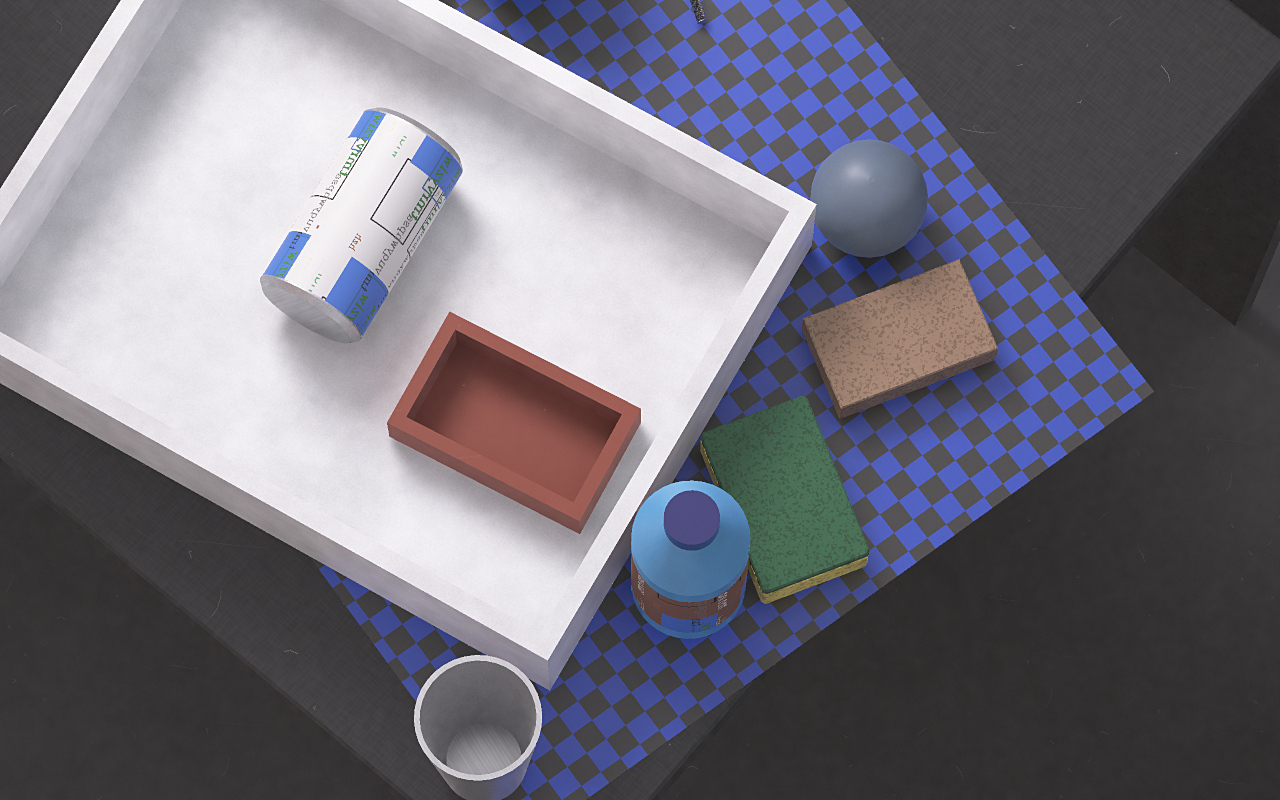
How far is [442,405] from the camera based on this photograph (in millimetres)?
2701

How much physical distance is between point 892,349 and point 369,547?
32.2 cm

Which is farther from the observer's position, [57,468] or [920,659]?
[920,659]

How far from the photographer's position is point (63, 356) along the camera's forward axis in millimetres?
2712

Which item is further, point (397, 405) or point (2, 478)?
point (2, 478)

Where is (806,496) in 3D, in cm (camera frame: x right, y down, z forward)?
(9.3, 5.4, 266.3)

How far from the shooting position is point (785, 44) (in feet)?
9.082

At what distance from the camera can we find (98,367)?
271.0cm

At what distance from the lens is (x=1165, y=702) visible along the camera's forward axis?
339.2cm

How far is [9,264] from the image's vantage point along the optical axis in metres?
2.715

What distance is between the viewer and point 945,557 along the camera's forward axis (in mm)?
3421

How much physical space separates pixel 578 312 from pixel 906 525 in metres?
0.223

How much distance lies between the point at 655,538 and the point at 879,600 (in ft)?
2.846

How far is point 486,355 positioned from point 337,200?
124 mm

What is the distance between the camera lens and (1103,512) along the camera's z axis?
3431 mm

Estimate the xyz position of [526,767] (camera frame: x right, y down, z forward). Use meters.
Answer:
(-0.062, 0.200, 2.597)
